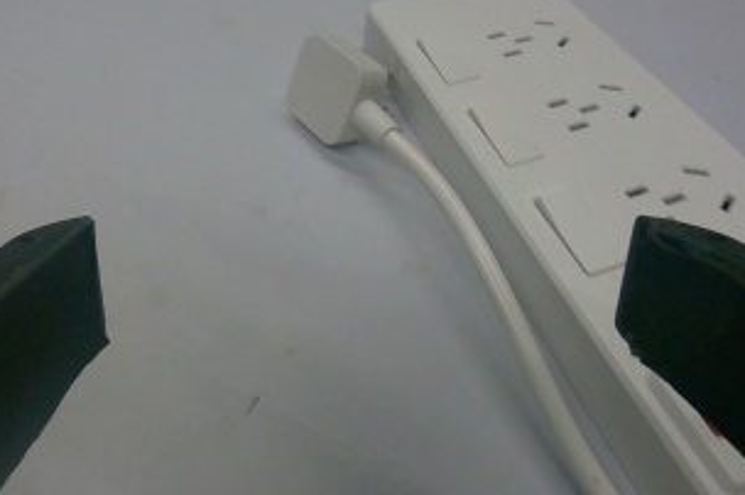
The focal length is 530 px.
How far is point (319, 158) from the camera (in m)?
0.217
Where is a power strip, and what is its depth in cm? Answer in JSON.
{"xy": [569, 148], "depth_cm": 18.2}
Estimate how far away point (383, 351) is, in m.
0.167
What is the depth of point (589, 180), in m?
0.173
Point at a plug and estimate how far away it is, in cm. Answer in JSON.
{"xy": [339, 79], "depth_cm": 20.1}
